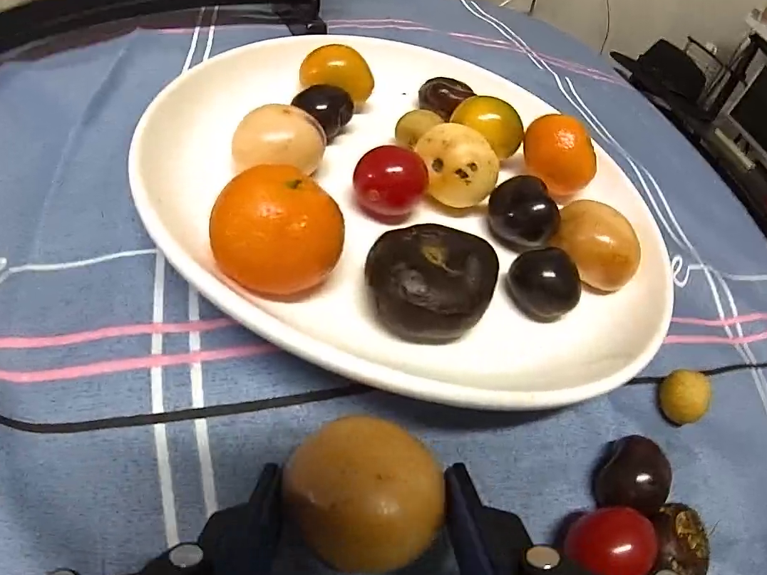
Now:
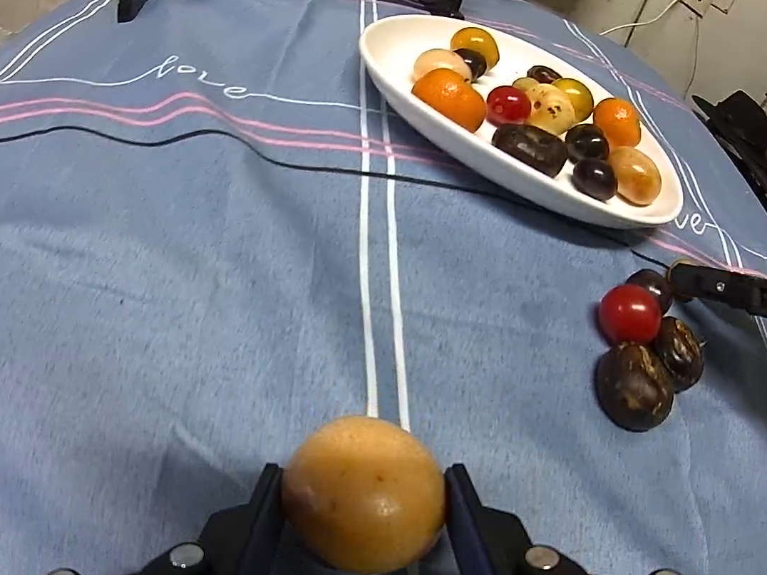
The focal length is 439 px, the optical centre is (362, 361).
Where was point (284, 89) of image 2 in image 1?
[56, 238]
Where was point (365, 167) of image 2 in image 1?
[156, 402]
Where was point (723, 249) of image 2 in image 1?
[714, 299]
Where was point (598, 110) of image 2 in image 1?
[530, 140]
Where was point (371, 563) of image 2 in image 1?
on the gripper
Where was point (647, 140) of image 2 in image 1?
[601, 165]
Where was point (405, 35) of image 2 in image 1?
[228, 86]
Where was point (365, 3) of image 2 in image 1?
[199, 34]
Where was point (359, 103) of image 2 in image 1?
hidden
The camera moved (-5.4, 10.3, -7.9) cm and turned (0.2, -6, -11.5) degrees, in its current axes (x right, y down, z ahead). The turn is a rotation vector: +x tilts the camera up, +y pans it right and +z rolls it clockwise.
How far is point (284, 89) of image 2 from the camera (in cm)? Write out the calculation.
In image 1: (56, 238)
Lens distortion: too large to triangulate
Estimated depth ≈ 24.3 cm
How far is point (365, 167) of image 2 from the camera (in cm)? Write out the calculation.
In image 1: (156, 402)
Lens distortion: too large to triangulate
Estimated depth ≈ 21.5 cm
